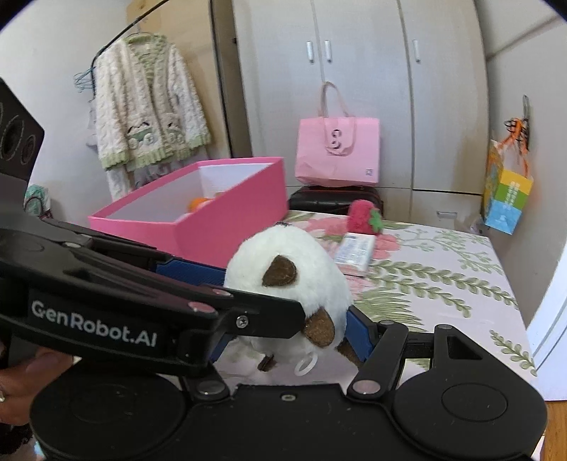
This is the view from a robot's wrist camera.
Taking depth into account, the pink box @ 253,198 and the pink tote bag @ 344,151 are 0.659m apart.
